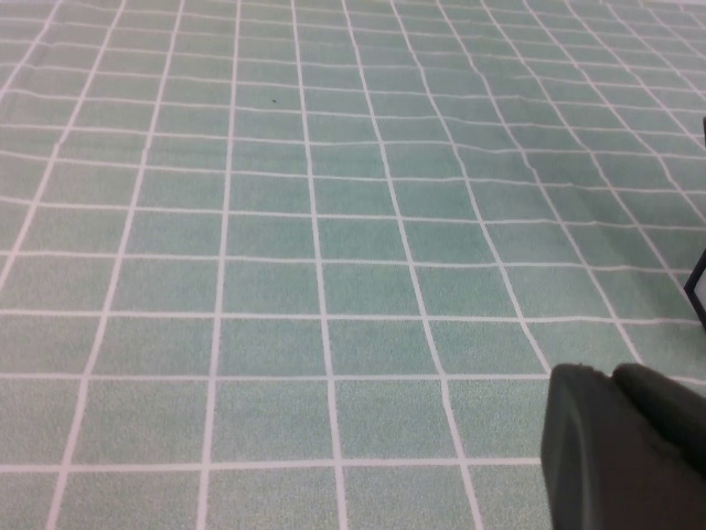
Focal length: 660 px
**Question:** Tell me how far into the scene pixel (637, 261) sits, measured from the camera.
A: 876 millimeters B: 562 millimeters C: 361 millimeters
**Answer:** C: 361 millimeters

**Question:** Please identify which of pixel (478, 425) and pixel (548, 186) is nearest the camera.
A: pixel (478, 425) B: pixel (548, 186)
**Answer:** A: pixel (478, 425)

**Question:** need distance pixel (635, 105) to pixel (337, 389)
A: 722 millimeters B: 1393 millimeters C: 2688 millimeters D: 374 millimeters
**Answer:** D: 374 millimeters

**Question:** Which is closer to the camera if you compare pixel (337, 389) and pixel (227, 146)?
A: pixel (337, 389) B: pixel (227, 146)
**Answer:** A: pixel (337, 389)

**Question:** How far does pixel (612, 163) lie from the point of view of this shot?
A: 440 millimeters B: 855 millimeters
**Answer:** A: 440 millimeters

